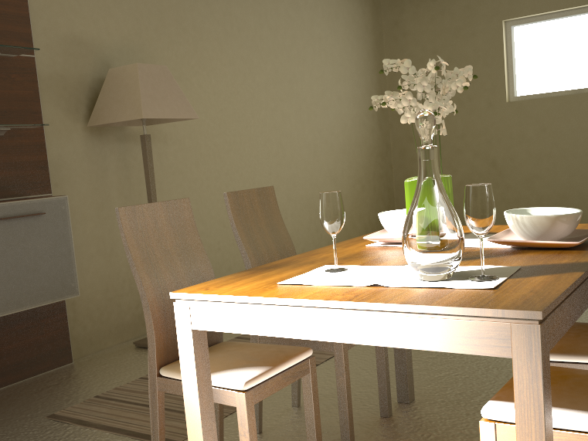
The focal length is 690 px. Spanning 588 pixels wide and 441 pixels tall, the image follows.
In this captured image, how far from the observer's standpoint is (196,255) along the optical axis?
2528mm

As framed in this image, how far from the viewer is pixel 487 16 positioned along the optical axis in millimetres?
7284

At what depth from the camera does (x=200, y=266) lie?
8.27 feet

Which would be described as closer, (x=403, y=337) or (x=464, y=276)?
(x=403, y=337)

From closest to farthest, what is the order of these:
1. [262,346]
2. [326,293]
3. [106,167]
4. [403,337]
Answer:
1. [403,337]
2. [326,293]
3. [262,346]
4. [106,167]

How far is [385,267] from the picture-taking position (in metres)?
1.98

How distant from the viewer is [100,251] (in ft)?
14.6

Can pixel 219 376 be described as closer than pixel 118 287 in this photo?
Yes

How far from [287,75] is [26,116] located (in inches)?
112

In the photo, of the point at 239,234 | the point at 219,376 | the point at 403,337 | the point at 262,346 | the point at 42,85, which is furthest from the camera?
the point at 42,85

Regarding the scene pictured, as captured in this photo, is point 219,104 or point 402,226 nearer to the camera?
point 402,226

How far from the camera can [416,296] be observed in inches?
62.0

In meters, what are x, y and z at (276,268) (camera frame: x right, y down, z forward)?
(-0.06, 0.15, 2.16)

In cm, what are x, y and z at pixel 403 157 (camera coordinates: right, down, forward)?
(128, -74, 800)

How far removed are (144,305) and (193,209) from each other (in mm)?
2945

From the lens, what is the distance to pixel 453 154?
7.67 meters

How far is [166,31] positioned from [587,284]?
3.97 m

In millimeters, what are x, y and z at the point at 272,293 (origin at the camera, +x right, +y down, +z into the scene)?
(-55, 188, 1751)

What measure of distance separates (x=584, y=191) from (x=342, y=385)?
5.25 metres

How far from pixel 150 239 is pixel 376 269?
85 centimetres

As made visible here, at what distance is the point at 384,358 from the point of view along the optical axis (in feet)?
9.45

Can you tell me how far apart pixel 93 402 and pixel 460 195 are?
5.27m

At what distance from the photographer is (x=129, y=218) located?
2.32 m
